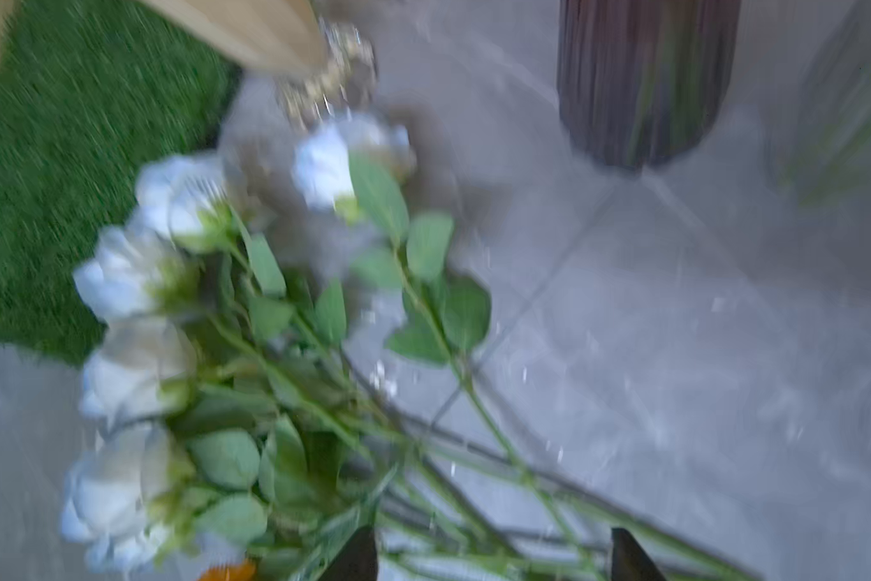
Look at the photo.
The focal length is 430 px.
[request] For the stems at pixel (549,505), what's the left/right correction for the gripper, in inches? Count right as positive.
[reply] 1.6
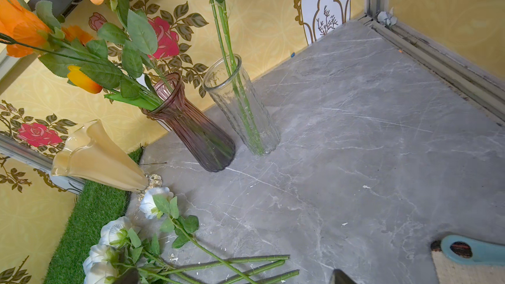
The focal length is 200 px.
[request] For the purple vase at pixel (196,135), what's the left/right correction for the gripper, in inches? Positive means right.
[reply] -3.0
